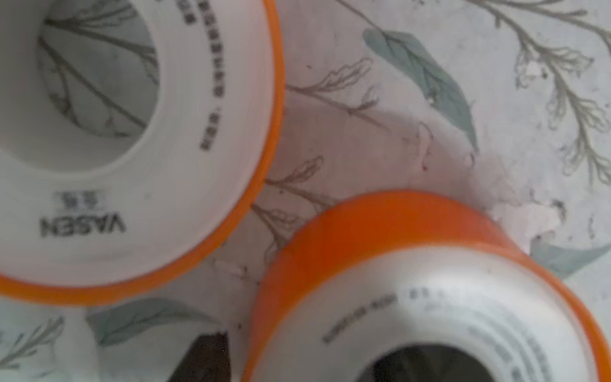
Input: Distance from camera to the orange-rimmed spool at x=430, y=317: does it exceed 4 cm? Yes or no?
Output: yes
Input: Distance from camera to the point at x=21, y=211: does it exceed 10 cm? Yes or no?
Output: no
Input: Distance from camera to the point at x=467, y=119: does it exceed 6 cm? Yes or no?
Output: yes
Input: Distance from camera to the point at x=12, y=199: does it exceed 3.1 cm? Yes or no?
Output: yes
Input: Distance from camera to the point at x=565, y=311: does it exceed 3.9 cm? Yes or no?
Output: yes
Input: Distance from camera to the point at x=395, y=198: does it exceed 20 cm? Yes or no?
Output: no
